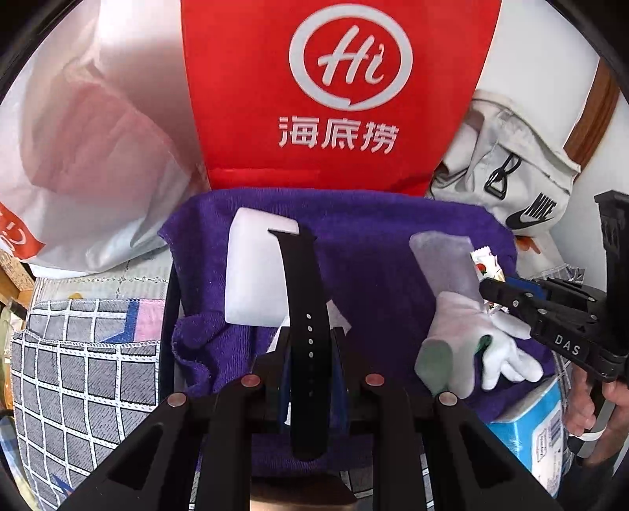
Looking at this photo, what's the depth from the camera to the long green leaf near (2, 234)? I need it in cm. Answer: not visible
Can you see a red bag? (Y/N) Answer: Y
